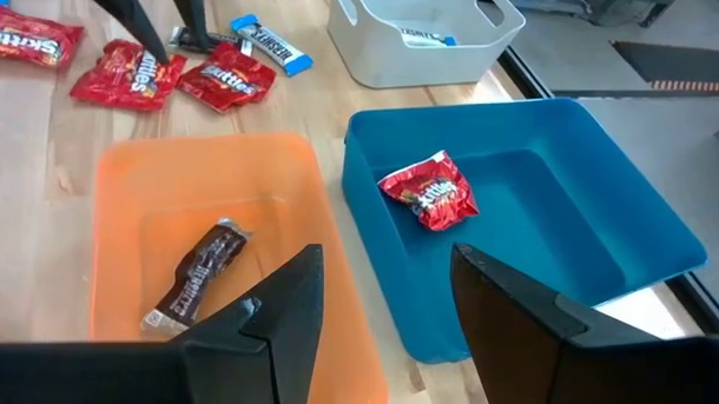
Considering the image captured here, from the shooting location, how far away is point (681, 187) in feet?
6.122

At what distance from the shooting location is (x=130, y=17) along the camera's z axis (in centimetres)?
26.9

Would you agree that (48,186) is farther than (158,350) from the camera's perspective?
Yes

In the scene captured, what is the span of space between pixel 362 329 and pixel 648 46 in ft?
11.499

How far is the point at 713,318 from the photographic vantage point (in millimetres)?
326

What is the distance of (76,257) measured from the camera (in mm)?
247

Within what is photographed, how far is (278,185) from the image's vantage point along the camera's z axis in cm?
29.7

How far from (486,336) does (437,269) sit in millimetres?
226

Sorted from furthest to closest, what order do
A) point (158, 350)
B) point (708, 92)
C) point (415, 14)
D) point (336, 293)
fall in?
point (708, 92) → point (415, 14) → point (336, 293) → point (158, 350)

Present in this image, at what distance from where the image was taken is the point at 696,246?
0.989 feet

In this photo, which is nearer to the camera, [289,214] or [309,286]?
[309,286]

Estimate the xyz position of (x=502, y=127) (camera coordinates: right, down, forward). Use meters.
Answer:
(0.140, -0.073, 0.373)

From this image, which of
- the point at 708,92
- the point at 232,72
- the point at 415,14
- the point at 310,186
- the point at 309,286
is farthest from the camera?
the point at 708,92

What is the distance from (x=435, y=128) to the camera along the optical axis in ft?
1.106

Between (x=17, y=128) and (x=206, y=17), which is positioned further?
(x=206, y=17)

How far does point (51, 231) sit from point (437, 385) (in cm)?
27.6

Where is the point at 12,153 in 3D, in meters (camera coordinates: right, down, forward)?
(-0.250, -0.035, 0.275)

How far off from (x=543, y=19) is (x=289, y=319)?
3091 millimetres

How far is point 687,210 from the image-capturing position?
177.5 cm

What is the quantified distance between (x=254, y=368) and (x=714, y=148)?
9.668 feet

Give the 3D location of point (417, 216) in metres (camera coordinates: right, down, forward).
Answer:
(0.047, 0.011, 0.313)

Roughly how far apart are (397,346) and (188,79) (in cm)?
29.2

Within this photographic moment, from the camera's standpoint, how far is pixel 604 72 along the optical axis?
2.352m
